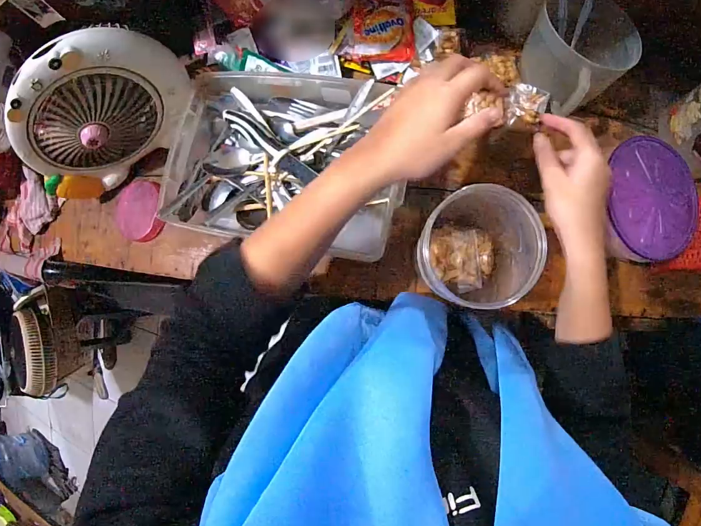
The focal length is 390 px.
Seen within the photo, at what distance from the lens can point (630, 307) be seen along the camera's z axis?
43.0 cm

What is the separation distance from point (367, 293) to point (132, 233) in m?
0.37

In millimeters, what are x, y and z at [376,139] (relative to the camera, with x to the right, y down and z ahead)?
(18, -92, 278)

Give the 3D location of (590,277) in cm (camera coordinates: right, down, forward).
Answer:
(21.1, 1.4, 29.2)

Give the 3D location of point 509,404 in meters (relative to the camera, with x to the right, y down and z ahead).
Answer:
(0.117, 0.109, 0.258)

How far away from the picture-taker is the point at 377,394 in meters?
0.23

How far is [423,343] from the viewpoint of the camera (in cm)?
28.5

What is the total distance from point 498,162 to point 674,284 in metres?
0.33

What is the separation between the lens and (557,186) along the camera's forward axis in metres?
0.29

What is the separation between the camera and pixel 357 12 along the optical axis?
1.372ft

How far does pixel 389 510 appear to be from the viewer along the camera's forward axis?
0.563 feet

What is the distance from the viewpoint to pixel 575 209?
281 millimetres

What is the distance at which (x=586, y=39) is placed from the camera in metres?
0.34

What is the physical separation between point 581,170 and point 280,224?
25.4 cm

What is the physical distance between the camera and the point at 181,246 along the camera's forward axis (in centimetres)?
51.0
